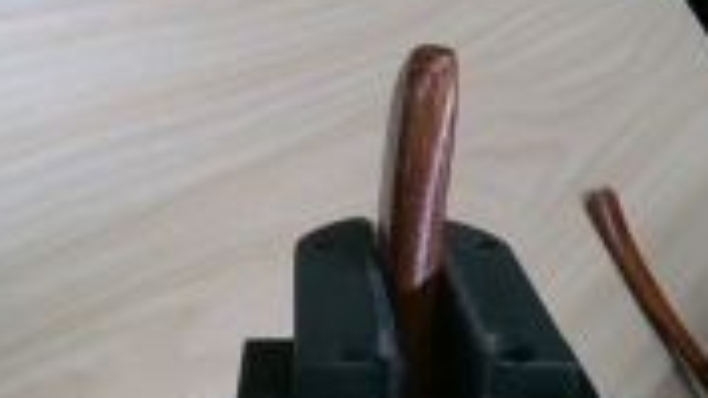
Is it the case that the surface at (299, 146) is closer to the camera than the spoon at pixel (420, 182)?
No.

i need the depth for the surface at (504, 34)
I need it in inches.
16 in.

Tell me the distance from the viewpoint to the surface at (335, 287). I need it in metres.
0.09 m.

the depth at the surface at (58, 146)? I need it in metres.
0.24 m.

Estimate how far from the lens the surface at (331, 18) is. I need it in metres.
0.33 m.

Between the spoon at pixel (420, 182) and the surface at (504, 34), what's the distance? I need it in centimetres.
32 cm.

